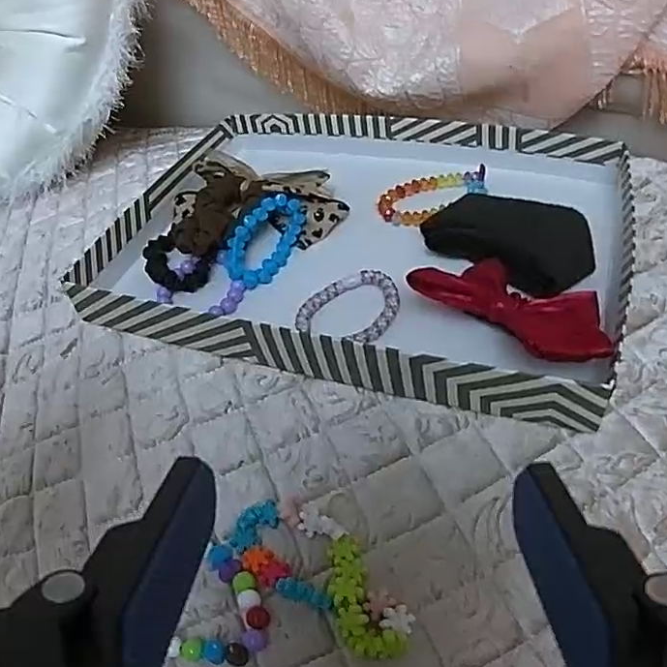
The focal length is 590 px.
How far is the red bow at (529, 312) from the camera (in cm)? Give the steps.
True size ≈ 10.9 cm
Endpoints: (408, 272), (610, 339)
Apparent size = √((610 − 408)² + (339 − 272)²) = 213 px
Distance = focal length × true size / apparent size = 590 × 10.9 / 213 = 30.2 cm
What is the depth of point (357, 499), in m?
0.258
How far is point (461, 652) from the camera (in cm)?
19.8
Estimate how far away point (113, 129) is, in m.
0.663
